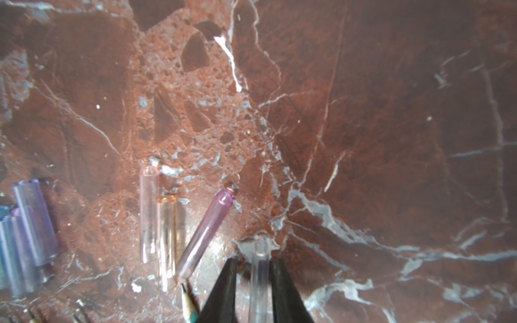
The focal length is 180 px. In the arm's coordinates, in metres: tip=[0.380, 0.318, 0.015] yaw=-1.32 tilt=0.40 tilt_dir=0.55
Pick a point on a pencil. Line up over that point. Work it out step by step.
Pencil: pixel (189, 310)
Going straight down, the gripper lands at: (255, 262)
Offset right in the picture ≈ -0.037 m
Offset up in the picture ≈ -0.028 m
Picture right, in the arm's axes = (cos(yaw), sin(yaw)) = (cos(-1.32), sin(-1.32)) = (0.248, -0.969)
Picture up, in the arm's axes = (-sin(yaw), cos(yaw)) = (0.969, 0.248)
Move = offset right × picture right + offset up × picture up = -0.037 × (0.248, -0.969) + (-0.028) × (0.969, 0.248) = (-0.036, 0.029) m
Goal = tip + move = (0.380, 0.318) + (-0.036, 0.029) = (0.344, 0.347) m
Length of the move = √((-0.036)² + 0.029²) = 0.046 m
Lined up before moving (within 0.02 m)? 0.046 ≥ 0.02, so no
